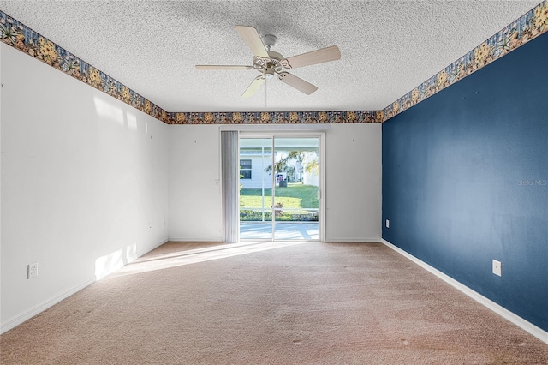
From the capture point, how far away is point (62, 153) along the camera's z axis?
2494 mm

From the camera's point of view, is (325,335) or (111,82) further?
(111,82)

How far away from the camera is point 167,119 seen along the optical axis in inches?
190

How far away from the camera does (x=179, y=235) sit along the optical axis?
488cm

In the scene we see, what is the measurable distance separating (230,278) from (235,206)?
1.90 meters

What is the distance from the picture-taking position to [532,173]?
194cm

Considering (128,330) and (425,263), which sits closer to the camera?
(128,330)

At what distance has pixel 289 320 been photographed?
2131mm

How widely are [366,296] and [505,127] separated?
194cm

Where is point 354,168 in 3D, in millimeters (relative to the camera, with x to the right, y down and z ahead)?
(1485, -262, 4762)

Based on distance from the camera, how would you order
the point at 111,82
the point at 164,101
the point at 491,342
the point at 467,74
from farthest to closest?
the point at 164,101, the point at 111,82, the point at 467,74, the point at 491,342

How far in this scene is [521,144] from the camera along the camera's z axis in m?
2.02

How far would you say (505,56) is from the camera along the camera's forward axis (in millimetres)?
2174

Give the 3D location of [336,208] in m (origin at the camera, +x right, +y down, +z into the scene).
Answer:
(1.15, 0.49, 4.77)

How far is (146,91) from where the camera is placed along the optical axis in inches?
145

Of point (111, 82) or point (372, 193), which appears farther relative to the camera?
point (372, 193)

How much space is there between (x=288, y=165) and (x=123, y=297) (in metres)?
3.38

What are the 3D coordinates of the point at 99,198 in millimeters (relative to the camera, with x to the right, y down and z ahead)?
(-2053, 187, 3025)

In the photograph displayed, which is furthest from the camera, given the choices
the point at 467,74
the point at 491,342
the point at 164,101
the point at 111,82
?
the point at 164,101

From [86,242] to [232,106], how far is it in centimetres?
289

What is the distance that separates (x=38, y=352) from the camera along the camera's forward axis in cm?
173

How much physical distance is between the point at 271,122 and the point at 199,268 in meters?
2.81

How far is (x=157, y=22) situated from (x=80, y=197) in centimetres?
194
